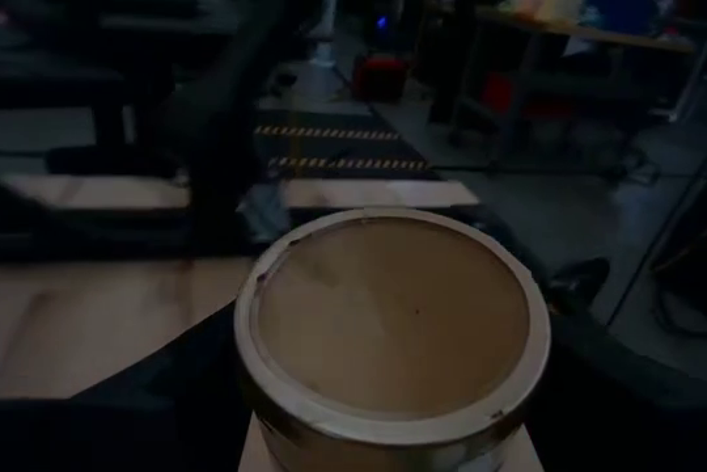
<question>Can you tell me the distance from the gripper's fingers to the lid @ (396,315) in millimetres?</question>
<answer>~15 mm</answer>
